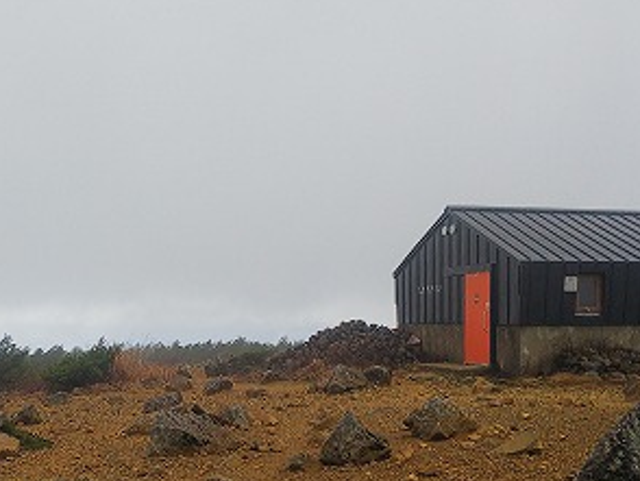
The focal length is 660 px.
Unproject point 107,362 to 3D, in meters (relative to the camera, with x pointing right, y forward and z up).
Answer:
(-5.93, 17.51, -3.44)

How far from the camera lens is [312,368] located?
2034cm

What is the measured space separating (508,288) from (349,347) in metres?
5.42

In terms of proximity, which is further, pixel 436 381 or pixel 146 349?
pixel 146 349

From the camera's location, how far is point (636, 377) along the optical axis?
16985 millimetres

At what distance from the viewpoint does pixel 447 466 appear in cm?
803

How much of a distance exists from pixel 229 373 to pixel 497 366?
8078mm

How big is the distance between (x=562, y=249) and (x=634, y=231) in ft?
15.4

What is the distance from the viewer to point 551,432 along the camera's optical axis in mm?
9802

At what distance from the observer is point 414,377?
1866 cm

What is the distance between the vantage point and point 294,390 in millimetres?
16116

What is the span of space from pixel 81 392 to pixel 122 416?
4347mm

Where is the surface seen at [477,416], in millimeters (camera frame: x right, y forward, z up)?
(2475, 10970, -2910)

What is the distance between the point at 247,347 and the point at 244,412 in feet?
76.2

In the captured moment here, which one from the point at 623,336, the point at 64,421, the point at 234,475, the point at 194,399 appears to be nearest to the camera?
the point at 234,475

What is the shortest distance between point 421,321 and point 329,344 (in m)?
4.03

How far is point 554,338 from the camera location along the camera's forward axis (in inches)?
795

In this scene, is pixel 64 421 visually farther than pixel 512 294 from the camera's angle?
No

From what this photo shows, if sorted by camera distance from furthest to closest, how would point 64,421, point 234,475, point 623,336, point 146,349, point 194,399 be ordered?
1. point 146,349
2. point 623,336
3. point 194,399
4. point 64,421
5. point 234,475

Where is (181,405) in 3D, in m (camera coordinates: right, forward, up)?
(-2.34, 10.75, -2.84)

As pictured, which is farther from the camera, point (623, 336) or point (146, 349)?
point (146, 349)

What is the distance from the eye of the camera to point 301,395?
1511 cm

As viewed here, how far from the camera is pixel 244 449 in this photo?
9145mm
